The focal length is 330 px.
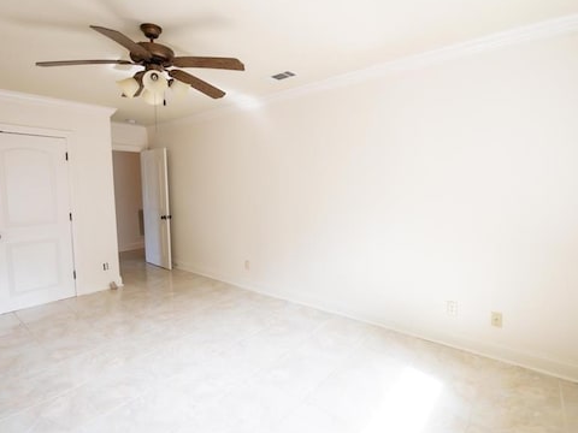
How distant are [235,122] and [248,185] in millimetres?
862

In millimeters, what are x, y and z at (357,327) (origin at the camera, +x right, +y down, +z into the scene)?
(664, 1089, 3150)

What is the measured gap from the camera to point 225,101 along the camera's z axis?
421 centimetres

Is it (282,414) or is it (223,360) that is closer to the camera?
(282,414)

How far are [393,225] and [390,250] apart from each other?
24 centimetres

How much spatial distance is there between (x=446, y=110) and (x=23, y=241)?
4.63m

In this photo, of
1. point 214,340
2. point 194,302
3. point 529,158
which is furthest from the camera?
point 194,302

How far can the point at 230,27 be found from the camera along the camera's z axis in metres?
2.27

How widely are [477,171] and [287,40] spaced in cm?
175

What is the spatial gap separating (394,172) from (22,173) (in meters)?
4.08

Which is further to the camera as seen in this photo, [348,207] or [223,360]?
[348,207]

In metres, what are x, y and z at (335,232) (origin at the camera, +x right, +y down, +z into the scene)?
(0.49, 0.18, 3.45)

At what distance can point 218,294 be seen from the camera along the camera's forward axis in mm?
4215

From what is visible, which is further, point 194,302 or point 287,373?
point 194,302

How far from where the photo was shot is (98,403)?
207cm

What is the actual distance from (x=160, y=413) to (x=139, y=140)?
487 centimetres

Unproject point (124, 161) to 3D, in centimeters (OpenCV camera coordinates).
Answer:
(-358, -118, 722)

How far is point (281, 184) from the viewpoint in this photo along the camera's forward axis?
3904mm

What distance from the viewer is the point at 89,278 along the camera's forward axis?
4353mm

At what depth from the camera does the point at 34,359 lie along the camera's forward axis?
2.63 m

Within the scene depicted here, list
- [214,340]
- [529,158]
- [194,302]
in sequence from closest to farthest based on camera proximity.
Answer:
1. [529,158]
2. [214,340]
3. [194,302]

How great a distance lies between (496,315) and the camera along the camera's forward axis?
253 centimetres

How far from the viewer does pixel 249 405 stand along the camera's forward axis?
204 cm
